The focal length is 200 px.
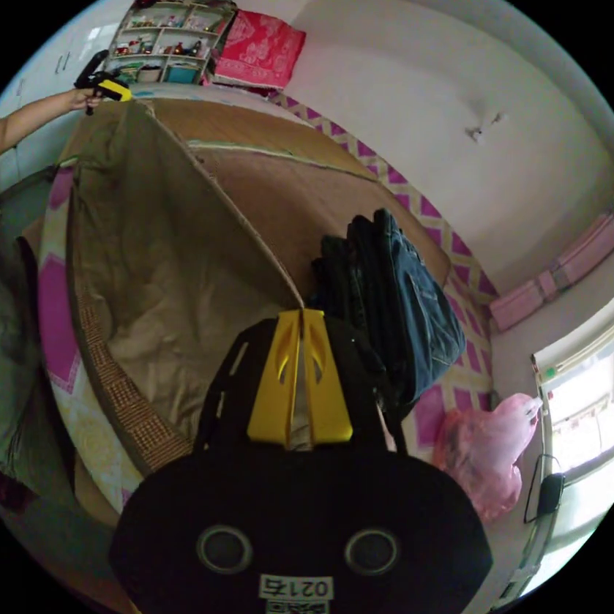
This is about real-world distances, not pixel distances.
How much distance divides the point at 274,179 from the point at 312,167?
0.388 meters

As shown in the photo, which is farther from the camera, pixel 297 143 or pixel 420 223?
pixel 420 223

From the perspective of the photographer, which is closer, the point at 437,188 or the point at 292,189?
the point at 292,189

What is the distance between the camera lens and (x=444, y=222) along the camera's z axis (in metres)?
1.384

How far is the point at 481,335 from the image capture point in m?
1.080

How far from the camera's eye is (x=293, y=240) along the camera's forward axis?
0.551 metres

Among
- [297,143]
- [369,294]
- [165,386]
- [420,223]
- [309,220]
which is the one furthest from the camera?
[420,223]

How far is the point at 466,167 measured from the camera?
1.091 meters

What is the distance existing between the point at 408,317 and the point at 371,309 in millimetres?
70

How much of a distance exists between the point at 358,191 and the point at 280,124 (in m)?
0.886

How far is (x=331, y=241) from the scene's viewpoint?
0.453 m

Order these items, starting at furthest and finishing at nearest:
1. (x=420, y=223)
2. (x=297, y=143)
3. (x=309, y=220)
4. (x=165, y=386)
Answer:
(x=420, y=223)
(x=297, y=143)
(x=309, y=220)
(x=165, y=386)

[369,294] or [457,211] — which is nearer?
[369,294]

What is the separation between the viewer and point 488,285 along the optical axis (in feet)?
4.289

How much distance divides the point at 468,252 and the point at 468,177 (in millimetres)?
601

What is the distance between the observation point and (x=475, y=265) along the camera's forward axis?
1.335 m

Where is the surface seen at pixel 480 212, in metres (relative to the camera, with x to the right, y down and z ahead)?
(1.331, -0.732, 1.172)

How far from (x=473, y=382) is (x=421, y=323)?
742 millimetres

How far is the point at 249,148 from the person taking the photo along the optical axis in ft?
2.466

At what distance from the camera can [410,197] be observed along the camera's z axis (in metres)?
1.485

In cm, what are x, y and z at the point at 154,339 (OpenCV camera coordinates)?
(-23.5, 4.9, 26.8)

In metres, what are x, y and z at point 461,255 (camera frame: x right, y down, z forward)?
(1.245, -0.419, 1.384)

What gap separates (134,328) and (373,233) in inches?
18.42
